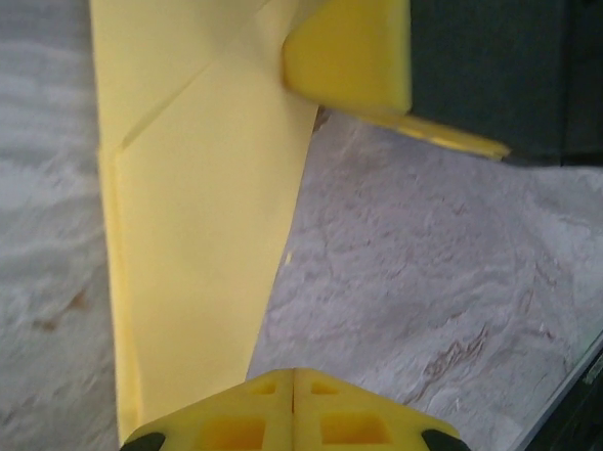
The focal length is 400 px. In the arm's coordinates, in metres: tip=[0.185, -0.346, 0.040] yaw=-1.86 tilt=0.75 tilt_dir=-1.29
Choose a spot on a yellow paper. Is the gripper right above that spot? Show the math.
Yellow paper: pixel (205, 134)
Going straight down, the gripper lands at: (234, 359)
Error right in the picture ≈ -0.009 m
Error up in the picture ≈ 0.061 m
Picture right, in the arm's axes = (cos(yaw), sin(yaw)) = (cos(-1.86), sin(-1.86)) = (-0.285, -0.958)
Picture up, in the arm's axes = (-sin(yaw), cos(yaw)) = (0.958, -0.285)
Move = error right * picture right + error up * picture up = -0.009 * (-0.285, -0.958) + 0.061 * (0.958, -0.285) = (0.061, -0.009) m
Goal = tip + move = (0.185, -0.346) + (0.061, -0.009) = (0.246, -0.355) m
Length of the move = sqrt(0.061^2 + (-0.009)^2) = 0.062 m
Lined up (within 0.02 m)? 0.062 >= 0.02, so no
